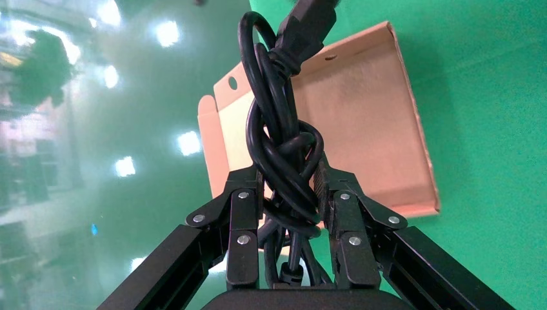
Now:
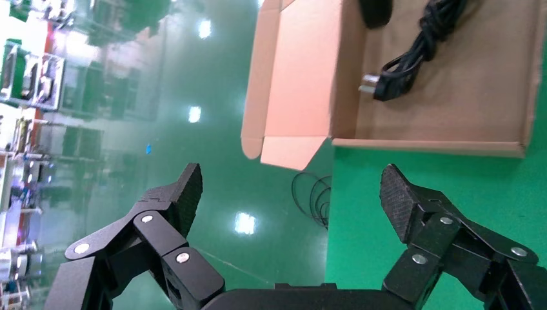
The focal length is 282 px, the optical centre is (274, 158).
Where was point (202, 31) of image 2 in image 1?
[108, 80]
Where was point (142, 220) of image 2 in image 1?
on the gripper
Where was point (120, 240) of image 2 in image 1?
on the gripper
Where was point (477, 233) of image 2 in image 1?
on the gripper
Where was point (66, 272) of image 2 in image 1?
on the gripper
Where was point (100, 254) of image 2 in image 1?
on the gripper
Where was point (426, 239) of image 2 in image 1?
on the gripper
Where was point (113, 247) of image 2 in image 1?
on the gripper
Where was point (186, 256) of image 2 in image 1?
on the gripper
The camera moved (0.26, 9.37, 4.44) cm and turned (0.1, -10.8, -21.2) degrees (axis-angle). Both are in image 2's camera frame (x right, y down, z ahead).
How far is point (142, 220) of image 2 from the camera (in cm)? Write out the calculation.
Match in image 1: it moves with the camera, so can't triangulate
Estimated depth ≈ 10.4 cm
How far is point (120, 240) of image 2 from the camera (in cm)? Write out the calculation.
Match in image 1: it moves with the camera, so can't triangulate
Estimated depth ≈ 10.0 cm
